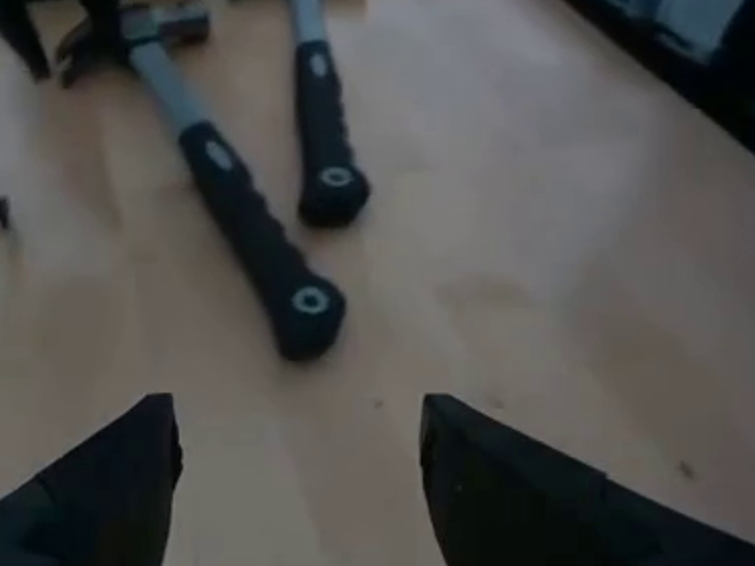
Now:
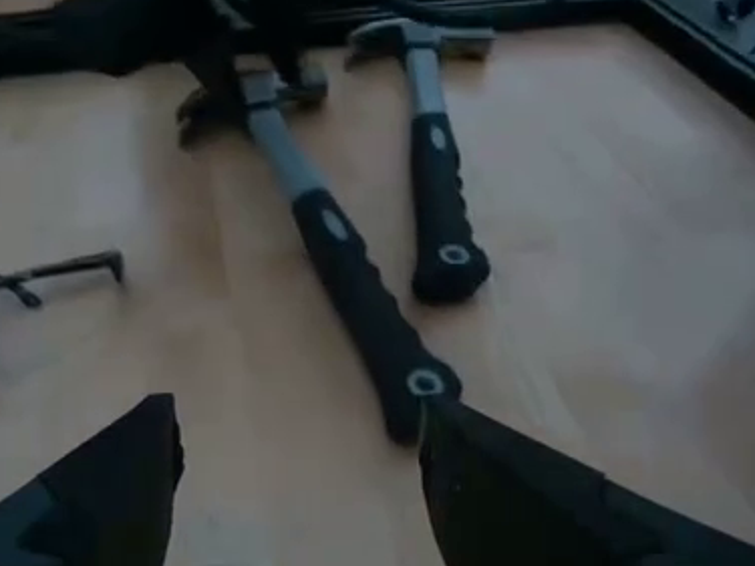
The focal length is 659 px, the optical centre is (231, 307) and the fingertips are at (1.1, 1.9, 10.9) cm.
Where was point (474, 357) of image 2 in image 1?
[357, 274]
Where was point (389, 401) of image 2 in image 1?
[280, 322]
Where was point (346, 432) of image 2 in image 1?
[241, 356]
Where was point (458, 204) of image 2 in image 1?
[340, 128]
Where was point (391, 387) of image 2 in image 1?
[280, 308]
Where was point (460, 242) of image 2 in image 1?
[342, 165]
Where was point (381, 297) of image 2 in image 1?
[268, 223]
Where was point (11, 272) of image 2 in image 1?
out of view
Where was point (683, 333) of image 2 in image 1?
[549, 241]
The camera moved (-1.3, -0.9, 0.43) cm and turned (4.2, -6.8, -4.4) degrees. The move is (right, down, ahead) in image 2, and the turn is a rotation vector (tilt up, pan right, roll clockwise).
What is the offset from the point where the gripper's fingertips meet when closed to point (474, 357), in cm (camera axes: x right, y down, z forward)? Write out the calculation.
Same point in image 1: (357, 274)
Lens distortion: small
With the camera's turn undone = (357, 274) rotated by (-4.2, 6.8, 4.4) degrees = (441, 335)
Shift in x = 441 - 474 = -33 px
Pixels from centre = 441 - 231 = 210 px
Depth = (focal length * move right - pixels from centre * move ahead) / shift = (659 * (-1.3) - 210 * 0.43) / (-33) = (-856.7 - 90.3) / (-33) = -947 / (-33) = 28.7 cm
Right of the camera = (x - centre x) * depth / focal length = (474 - 231) * 28.7 / 659 = 10.6 cm
Down from the camera = (y - centre y) * depth / focal length = (357 - 307) * 28.7 / 659 = 2.2 cm
From the fingertips = (right, down, depth) - fingertips = (10.6, 2.2, 28.7) - (1.1, 1.9, 10.9) = (9.5, 0.3, 17.8) cm
If I closed now, would that point be between the fingertips? no
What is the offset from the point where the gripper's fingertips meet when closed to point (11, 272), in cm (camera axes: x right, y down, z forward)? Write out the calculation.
Same point in image 1: out of view, so can't triangulate
Estimated depth ≈ 33.5 cm
Right of the camera = (x - centre x) * depth / focal length = (11 - 231) * 33.5 / 659 = -11.2 cm
Down from the camera = (y - centre y) * depth / focal length = (272 - 307) * 33.5 / 659 = -1.8 cm
From the fingertips = (right, down, depth) - fingertips = (-11.2, -1.8, 33.5) - (1.1, 1.9, 10.9) = (-12.3, -3.7, 22.6) cm
If I closed now, would that point be between the fingertips? no
